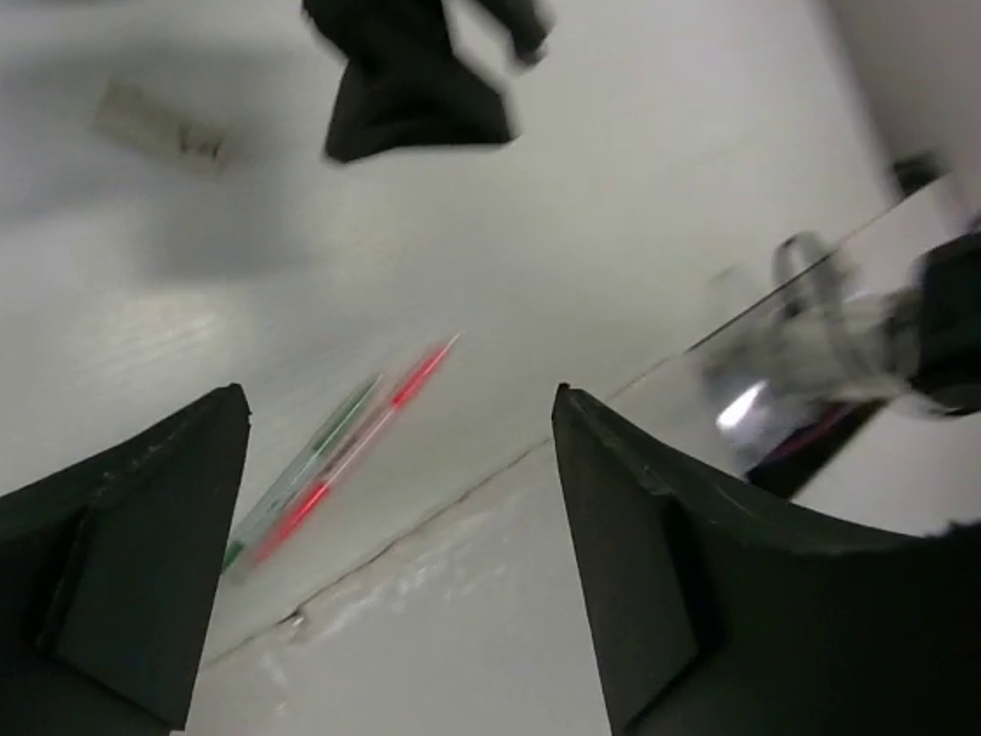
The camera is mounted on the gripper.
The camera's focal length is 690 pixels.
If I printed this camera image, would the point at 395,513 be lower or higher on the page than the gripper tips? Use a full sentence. The point at 395,513 is lower in the camera image.
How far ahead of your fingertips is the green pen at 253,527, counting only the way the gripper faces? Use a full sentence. In the gripper's forward direction, the gap from the tips to the green pen at 253,527 measures 3.7 cm.
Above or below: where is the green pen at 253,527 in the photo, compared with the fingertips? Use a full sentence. In the photo, the green pen at 253,527 is below the fingertips.
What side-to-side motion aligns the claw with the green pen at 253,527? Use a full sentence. With respect to the gripper tips, the lateral displacement of the green pen at 253,527 is 6.7 cm to the left.
